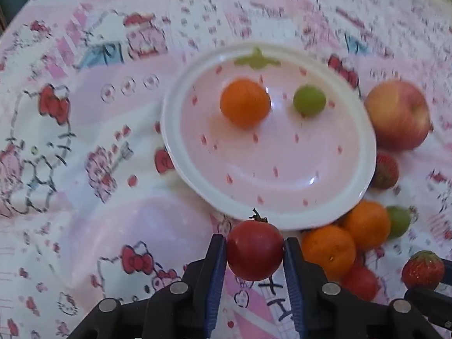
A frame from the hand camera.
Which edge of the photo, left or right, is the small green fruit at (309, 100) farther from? left
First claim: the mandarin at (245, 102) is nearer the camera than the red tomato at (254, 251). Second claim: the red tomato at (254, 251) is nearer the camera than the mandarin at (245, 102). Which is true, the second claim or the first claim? the second claim
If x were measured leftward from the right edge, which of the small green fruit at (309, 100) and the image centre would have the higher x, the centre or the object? the centre
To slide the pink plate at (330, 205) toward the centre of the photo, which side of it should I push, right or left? right
